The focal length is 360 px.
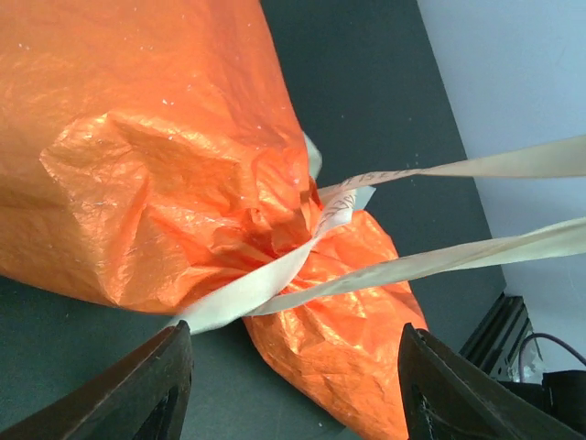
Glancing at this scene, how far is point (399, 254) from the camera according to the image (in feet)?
1.338

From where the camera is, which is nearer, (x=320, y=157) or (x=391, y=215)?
(x=320, y=157)

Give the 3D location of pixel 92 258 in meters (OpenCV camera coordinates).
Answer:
(-0.072, 0.012, 0.128)

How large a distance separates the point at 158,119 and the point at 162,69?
2.4 cm

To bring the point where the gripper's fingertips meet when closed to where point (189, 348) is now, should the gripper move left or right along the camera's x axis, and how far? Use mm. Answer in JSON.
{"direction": "left", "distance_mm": 29}

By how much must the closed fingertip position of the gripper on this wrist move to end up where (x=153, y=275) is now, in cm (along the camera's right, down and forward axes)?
(-5.9, -1.2, 5.2)

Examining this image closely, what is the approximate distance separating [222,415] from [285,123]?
0.579 ft

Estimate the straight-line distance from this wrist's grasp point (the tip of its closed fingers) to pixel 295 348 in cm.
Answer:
10.0

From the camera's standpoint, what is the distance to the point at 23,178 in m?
0.110

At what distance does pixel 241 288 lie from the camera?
0.511ft

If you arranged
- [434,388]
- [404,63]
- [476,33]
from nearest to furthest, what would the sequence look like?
[434,388]
[404,63]
[476,33]

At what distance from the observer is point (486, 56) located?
0.677m

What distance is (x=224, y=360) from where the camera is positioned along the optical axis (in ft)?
0.735

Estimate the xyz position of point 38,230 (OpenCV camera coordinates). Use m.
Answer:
(-0.086, 0.003, 0.120)

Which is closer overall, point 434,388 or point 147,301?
point 434,388

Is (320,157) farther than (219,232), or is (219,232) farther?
(320,157)

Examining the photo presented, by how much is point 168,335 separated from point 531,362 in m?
0.772

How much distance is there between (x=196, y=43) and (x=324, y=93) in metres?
0.239

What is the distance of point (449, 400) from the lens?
0.066 m

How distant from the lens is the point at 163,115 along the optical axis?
13.3 cm

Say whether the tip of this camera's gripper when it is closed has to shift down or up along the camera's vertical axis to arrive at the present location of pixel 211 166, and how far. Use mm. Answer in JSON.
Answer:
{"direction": "up", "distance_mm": 57}

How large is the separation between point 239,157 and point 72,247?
0.072 m

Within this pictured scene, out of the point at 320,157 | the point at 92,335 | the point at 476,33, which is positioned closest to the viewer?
the point at 92,335

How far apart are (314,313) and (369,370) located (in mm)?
53

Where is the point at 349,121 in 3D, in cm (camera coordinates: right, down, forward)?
(6.0, -11.2, 39.8)

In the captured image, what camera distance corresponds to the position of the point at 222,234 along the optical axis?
0.170 meters

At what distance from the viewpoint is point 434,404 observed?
0.074 m
